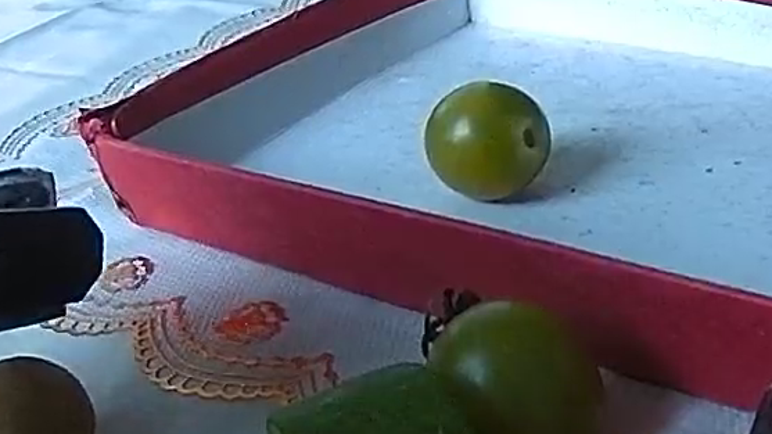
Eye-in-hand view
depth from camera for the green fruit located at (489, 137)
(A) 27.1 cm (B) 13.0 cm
A
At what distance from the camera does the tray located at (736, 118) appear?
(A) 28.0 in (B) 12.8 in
B
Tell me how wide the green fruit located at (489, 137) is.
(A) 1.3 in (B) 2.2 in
A
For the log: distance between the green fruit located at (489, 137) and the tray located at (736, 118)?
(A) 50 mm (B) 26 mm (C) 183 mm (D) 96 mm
D
